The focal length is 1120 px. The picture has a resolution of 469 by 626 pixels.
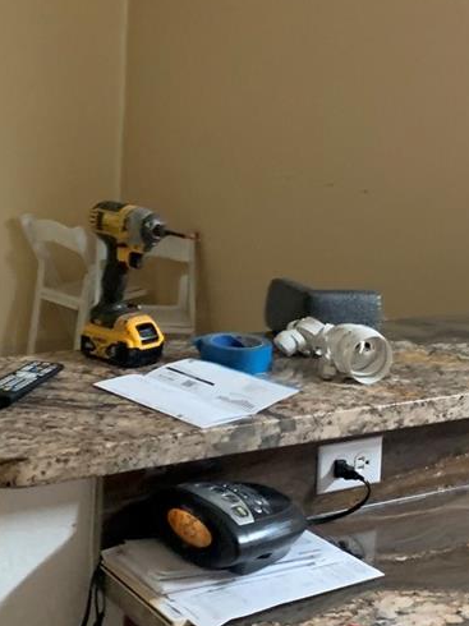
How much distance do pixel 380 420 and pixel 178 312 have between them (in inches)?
121

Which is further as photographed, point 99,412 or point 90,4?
point 90,4

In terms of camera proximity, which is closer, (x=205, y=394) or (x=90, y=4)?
(x=205, y=394)

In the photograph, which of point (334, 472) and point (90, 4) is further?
point (90, 4)

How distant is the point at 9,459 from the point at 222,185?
3221mm

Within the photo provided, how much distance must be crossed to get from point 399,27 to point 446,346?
1967 mm

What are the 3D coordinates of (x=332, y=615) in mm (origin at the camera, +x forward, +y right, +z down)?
(1248, 104, 321)

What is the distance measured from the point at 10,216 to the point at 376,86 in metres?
1.89

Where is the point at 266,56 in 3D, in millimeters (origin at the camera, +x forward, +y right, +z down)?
(4009, 117, -931)

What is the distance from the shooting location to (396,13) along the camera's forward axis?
136 inches

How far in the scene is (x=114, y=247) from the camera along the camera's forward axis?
4.87ft

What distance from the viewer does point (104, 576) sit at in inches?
51.2

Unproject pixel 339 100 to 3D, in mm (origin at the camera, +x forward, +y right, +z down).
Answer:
(3715, 351, -713)

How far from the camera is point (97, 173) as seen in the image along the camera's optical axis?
494 cm

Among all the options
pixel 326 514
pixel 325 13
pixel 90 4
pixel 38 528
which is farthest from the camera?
pixel 90 4

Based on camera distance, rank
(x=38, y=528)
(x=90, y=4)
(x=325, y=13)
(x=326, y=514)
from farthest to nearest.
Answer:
(x=90, y=4)
(x=325, y=13)
(x=326, y=514)
(x=38, y=528)

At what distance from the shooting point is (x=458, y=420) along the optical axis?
5.19 ft

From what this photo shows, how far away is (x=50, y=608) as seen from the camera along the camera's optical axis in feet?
4.26

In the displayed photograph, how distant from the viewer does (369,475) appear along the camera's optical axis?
1515mm

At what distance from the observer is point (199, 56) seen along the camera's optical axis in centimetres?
436

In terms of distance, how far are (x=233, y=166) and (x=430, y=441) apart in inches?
109

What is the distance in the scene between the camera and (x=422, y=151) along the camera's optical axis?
3441 mm

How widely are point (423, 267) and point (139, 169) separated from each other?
1.74m
